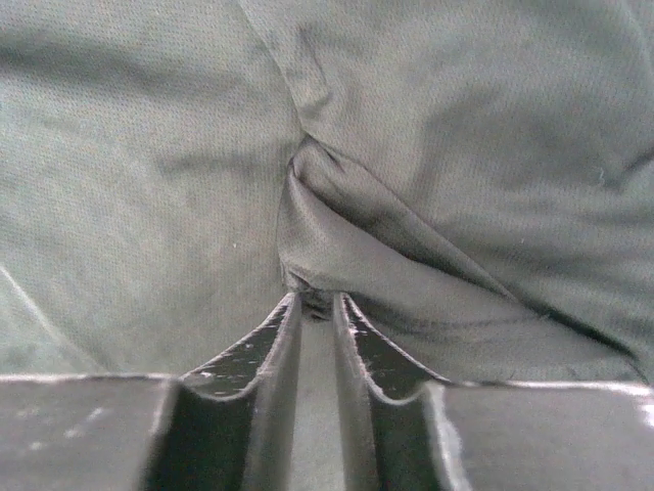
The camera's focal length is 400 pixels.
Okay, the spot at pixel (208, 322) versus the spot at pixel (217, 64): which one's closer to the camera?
It's the spot at pixel (217, 64).
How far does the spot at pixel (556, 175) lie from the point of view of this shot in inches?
It's roughly 5.1 in from the lens.
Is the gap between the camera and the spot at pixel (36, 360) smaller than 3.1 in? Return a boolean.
false
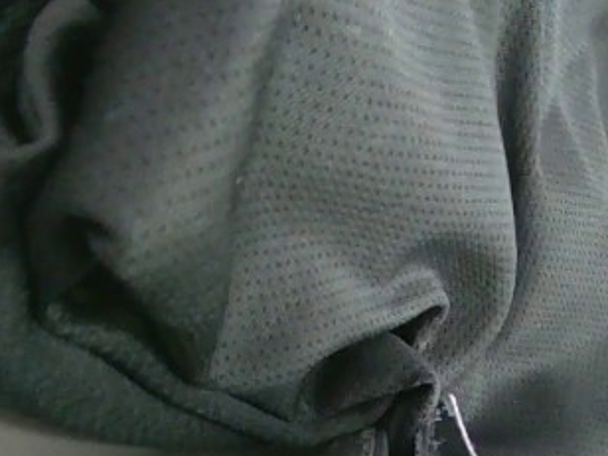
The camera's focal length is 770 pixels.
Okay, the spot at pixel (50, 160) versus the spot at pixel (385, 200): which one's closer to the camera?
It's the spot at pixel (50, 160).
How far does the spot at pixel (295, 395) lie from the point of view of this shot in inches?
It's roughly 4.4 in from the lens.
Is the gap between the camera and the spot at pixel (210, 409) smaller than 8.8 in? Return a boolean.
true
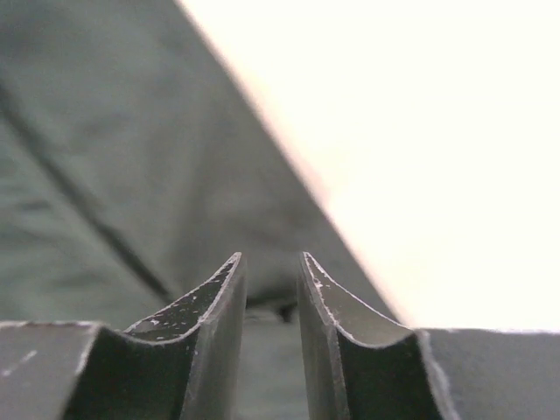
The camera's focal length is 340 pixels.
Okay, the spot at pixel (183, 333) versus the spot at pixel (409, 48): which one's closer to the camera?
It's the spot at pixel (183, 333).
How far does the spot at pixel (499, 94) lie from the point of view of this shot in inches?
It's roughly 9.1 in from the lens.
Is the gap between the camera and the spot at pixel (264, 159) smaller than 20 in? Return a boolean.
true
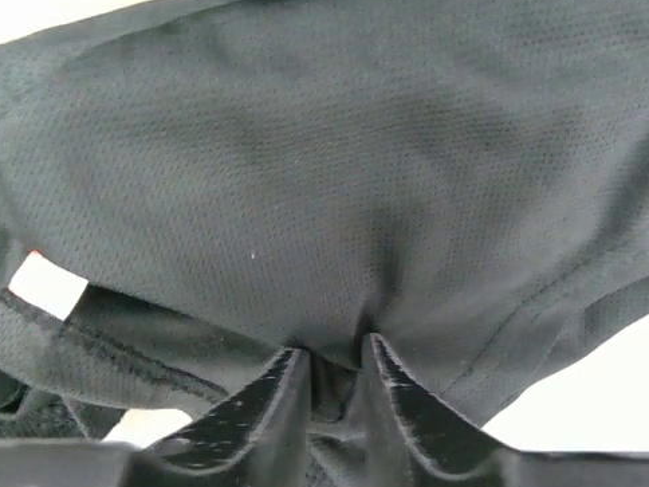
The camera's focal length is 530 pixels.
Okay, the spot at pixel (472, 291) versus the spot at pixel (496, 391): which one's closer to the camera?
It's the spot at pixel (472, 291).
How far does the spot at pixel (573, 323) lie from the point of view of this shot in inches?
It's roughly 6.4 in from the lens.
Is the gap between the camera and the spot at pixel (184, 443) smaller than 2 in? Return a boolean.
false
